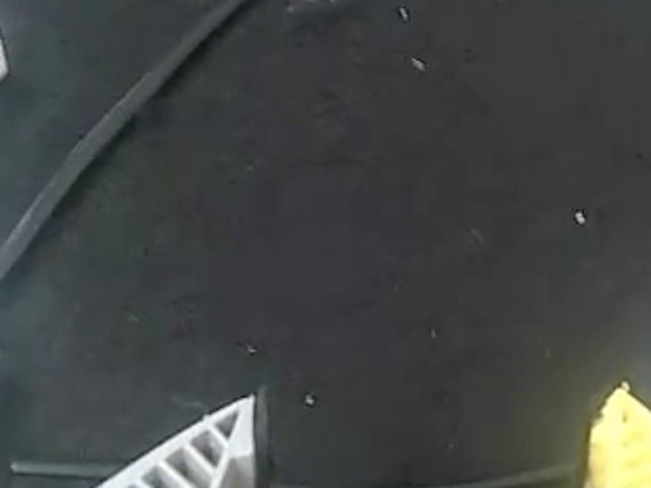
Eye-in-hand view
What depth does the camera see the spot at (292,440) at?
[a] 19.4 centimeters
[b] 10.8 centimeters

[a]

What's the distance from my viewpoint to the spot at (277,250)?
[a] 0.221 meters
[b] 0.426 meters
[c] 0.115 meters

[a]

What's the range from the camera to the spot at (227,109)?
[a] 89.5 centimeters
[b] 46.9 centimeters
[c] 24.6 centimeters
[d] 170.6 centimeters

[c]

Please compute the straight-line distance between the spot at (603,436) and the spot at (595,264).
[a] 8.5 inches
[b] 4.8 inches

[b]

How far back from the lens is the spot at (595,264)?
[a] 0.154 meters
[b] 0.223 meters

[b]

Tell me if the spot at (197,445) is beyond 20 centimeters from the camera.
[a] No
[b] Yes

[a]

